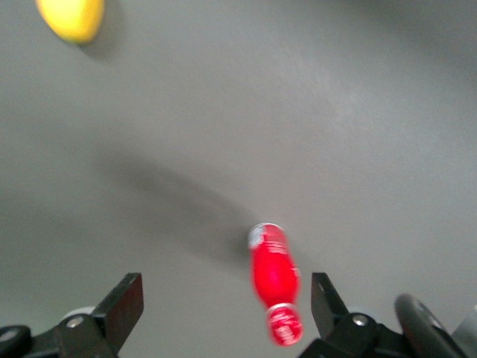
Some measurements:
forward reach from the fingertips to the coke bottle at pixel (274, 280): 121 mm.
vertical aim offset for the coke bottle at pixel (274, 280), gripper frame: Down 62 mm.
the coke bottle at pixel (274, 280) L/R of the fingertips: Right.
